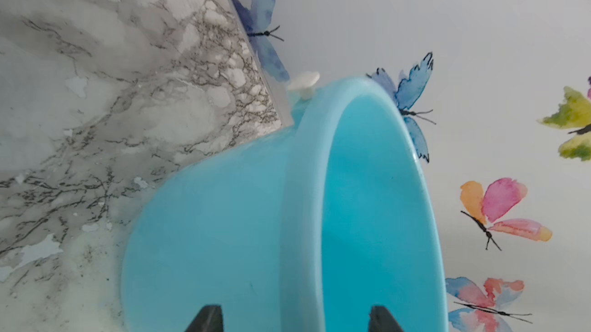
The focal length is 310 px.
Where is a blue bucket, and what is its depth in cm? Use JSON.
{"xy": [289, 231], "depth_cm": 10.7}
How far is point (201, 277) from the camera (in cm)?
15.1
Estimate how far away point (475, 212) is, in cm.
44.3
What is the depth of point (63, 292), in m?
0.187
